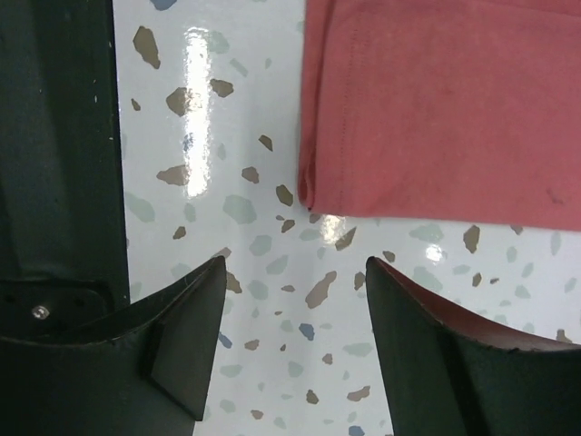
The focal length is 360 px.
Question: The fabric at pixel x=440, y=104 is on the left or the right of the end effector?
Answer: right

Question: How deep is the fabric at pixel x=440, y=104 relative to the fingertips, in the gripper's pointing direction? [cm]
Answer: ~9.4 centimetres

